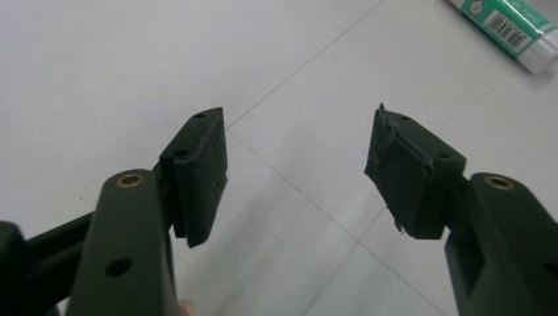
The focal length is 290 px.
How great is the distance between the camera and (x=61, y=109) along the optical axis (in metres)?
0.16

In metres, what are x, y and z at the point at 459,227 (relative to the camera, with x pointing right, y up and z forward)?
(0.047, -0.018, 0.074)

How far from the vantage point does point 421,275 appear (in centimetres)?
13.3

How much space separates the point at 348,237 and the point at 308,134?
61 millimetres

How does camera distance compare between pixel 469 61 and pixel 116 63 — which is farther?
pixel 469 61

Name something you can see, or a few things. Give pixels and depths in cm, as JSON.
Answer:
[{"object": "glue stick", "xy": [511, 30], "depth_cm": 19.2}]

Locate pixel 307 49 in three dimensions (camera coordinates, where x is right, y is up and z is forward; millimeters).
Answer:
(19, 75, 197)

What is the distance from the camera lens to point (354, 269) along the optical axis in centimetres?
13.3

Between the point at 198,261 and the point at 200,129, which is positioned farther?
the point at 198,261

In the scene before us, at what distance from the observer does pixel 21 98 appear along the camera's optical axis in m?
0.16

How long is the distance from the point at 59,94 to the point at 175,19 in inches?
3.55

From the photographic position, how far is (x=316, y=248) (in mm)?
136

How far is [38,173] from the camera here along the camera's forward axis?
0.472 ft

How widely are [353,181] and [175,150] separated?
101 mm

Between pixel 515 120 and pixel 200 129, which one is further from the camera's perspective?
pixel 515 120

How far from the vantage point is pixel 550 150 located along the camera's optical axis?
17.0 centimetres

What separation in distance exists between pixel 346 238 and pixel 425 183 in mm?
68

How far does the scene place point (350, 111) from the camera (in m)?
0.17
